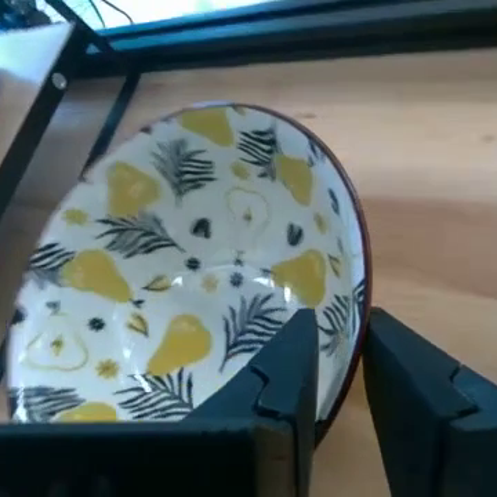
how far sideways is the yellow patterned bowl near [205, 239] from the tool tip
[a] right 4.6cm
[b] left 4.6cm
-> [b] left 4.6cm
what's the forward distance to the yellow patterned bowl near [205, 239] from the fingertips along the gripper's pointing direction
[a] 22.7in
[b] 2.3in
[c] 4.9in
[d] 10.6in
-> [b] 2.3in
